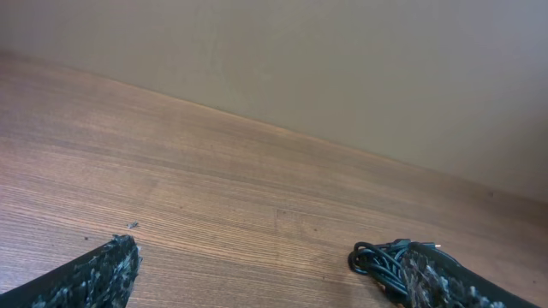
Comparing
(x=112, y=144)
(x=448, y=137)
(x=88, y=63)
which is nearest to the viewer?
(x=112, y=144)

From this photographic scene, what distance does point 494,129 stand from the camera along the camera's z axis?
66.3 centimetres

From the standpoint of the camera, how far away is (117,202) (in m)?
0.310

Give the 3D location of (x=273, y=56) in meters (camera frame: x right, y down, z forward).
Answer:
(-0.002, -0.199, 0.563)

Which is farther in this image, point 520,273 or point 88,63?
point 88,63

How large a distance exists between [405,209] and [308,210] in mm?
210

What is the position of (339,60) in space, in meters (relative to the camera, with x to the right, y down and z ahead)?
(0.133, -0.194, 0.570)

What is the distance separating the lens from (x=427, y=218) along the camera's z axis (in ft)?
1.639

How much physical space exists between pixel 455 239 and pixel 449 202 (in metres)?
0.144

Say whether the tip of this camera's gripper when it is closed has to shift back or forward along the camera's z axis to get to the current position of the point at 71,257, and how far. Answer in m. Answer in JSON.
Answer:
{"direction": "forward", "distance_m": 0.148}

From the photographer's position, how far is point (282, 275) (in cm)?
29.9

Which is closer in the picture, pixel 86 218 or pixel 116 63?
pixel 86 218

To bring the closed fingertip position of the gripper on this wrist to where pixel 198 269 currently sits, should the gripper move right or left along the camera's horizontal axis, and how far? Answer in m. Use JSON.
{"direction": "left", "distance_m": 0.074}

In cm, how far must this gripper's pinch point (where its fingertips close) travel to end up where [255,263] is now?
22.3

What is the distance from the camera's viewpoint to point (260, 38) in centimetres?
54.3

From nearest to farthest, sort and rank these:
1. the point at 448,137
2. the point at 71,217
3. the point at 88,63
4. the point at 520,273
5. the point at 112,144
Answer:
1. the point at 71,217
2. the point at 112,144
3. the point at 520,273
4. the point at 88,63
5. the point at 448,137

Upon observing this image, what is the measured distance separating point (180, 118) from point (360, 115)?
0.391m

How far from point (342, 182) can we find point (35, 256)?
43.0 cm

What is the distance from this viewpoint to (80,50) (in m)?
0.542

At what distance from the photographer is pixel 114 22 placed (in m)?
0.520

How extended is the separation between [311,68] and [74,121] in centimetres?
43.0

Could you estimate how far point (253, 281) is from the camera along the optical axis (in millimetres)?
281

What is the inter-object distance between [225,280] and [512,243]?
0.565 m

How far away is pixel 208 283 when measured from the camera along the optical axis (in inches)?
10.39

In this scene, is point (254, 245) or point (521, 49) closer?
point (254, 245)

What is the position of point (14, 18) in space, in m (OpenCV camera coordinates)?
(-0.480, -0.253, 0.510)

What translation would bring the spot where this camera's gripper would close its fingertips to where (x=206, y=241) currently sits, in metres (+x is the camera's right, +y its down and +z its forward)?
(-0.073, 0.062, 0.208)
